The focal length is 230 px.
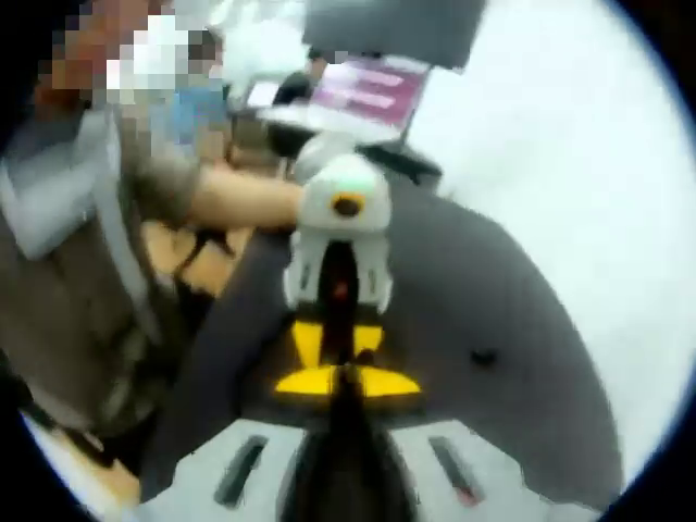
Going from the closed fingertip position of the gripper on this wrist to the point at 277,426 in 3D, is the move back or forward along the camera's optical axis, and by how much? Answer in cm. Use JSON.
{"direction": "back", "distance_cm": 7.2}

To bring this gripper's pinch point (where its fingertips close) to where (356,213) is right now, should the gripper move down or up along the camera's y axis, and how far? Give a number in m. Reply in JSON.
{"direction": "up", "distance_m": 0.094}

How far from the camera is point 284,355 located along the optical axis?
0.570ft

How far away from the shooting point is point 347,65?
59.7 cm

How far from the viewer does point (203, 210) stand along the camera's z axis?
0.886 feet

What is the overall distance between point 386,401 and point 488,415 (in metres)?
0.18

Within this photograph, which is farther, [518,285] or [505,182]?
[505,182]

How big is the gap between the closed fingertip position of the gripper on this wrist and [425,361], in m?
0.11

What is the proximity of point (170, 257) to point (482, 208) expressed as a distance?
1.76 meters

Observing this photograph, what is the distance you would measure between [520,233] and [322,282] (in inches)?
29.15

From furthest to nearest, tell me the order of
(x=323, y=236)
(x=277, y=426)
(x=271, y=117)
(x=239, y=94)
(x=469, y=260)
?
(x=239, y=94)
(x=271, y=117)
(x=469, y=260)
(x=323, y=236)
(x=277, y=426)

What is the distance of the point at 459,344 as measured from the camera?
0.23 m

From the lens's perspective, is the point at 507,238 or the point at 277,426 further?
the point at 507,238

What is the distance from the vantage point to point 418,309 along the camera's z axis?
10.12 inches

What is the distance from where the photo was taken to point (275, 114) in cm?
55.6

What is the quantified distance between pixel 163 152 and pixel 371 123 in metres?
0.62

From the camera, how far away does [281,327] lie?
19.4 cm

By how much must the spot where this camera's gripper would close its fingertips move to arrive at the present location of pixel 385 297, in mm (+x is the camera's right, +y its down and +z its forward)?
(21, -26, 64)

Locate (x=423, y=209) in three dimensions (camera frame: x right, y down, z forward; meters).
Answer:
(0.186, -0.131, 0.535)

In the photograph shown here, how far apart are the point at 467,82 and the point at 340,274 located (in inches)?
60.89

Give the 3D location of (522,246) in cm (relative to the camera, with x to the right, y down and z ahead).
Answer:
(57.1, -5.3, 59.3)

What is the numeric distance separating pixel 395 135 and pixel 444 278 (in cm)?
47.7

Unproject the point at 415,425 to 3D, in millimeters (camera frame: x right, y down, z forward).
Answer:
(21, 51, 57)

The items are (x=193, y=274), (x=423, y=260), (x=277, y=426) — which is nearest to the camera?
(x=277, y=426)

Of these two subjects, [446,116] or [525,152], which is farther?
[446,116]

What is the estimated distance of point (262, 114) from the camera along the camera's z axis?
1.778ft

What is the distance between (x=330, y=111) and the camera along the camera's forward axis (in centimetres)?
69.0
